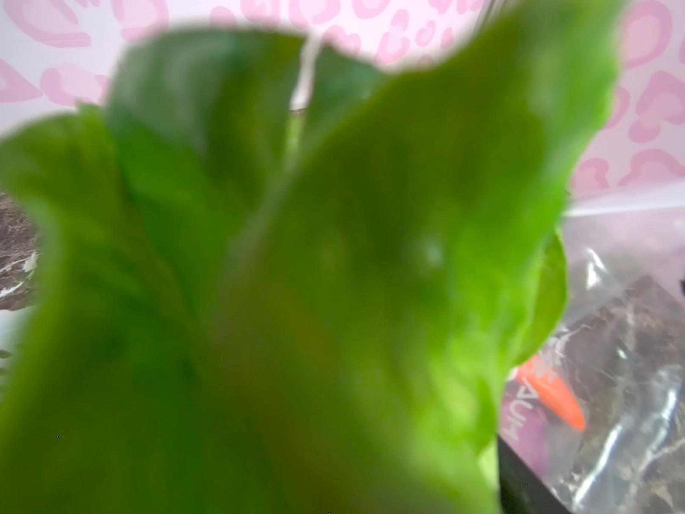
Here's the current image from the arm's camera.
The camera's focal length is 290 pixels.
The spot at pixel <656, 317> or the spot at pixel <476, 18>: which one is farther away from the camera? Tell me briefly.
=> The more distant is the spot at pixel <476, 18>.
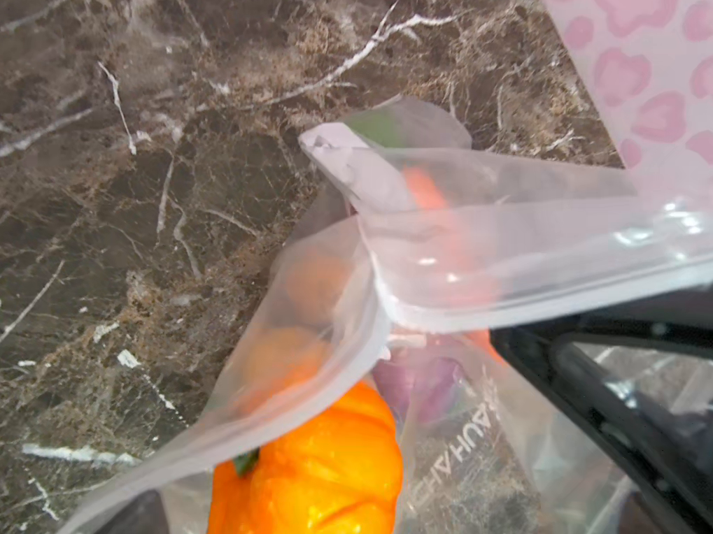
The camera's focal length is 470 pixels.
The spot at pixel <676, 78> or the spot at pixel <143, 521>: which one is farther away from the camera? Tell me briefly.
=> The more distant is the spot at pixel <676, 78>.
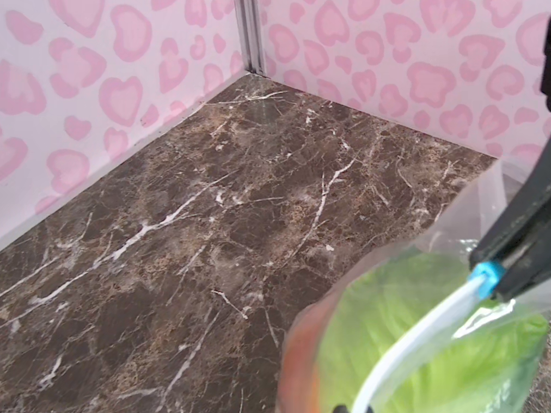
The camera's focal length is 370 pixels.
The spot at pixel <184, 61> or the spot at pixel <219, 407>: which one is farther away from the camera? Tell me briefly.
=> The more distant is the spot at pixel <184, 61>.
